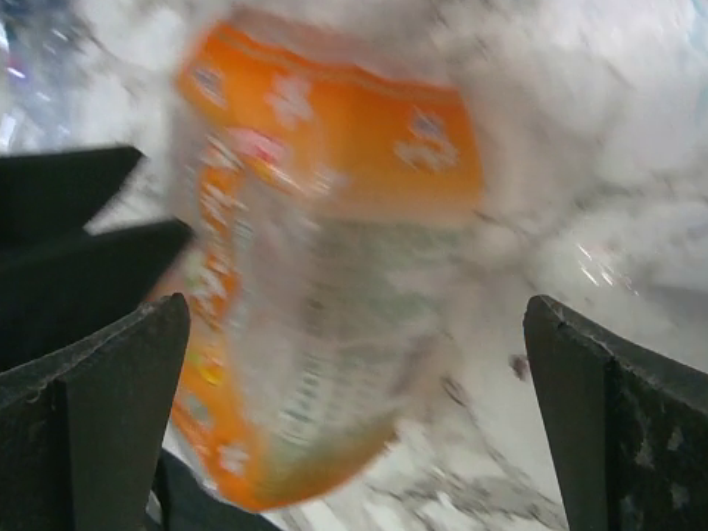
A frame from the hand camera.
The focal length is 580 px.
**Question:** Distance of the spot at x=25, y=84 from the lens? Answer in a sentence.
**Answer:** The distance between the camera and the spot at x=25, y=84 comes out to 39.2 centimetres.

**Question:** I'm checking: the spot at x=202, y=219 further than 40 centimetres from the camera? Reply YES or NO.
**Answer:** NO

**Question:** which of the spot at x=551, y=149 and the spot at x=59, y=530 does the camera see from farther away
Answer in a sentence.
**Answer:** Of the spot at x=551, y=149 and the spot at x=59, y=530, the one sitting further away is the spot at x=551, y=149.

